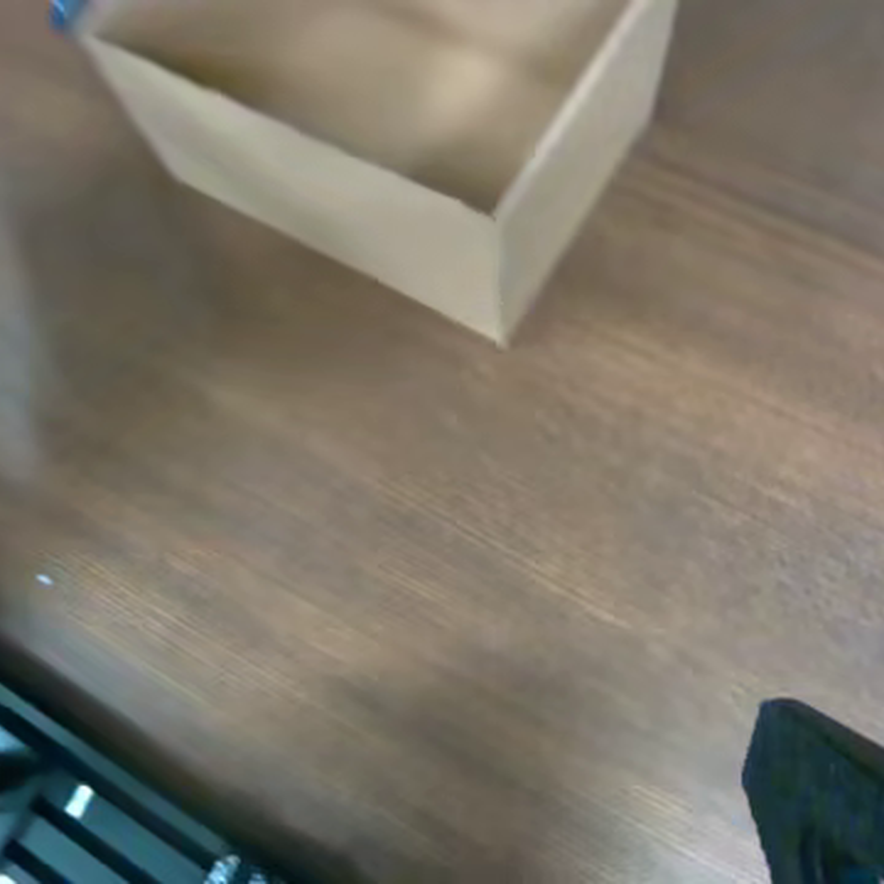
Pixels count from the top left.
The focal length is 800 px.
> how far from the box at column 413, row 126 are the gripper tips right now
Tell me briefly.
It's 35.5 centimetres.
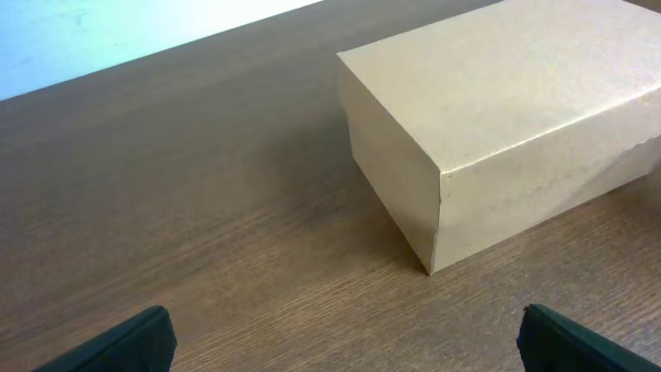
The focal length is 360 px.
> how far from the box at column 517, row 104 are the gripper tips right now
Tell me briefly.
It's 15.1 centimetres.
